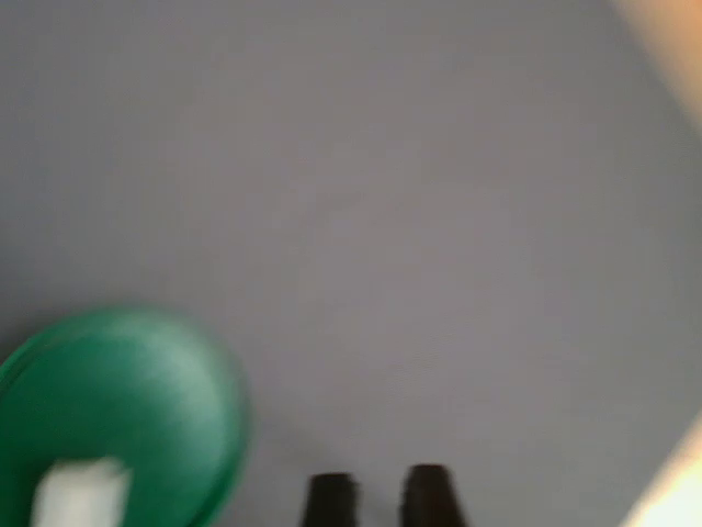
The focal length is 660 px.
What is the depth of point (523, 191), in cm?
27.2
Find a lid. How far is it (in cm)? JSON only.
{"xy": [133, 384], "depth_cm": 22.5}
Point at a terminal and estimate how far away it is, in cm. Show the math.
Pixel: (77, 493)
Edges: (36, 492), (126, 492)
Size in pixels = 126 - 36 = 90 px
Physical size: about 2.9 cm
Distance = focal length * physical size / size in pixels = 660 * 2.9 / 90 = 21.3 cm
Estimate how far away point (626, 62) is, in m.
0.281
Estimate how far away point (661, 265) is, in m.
0.294
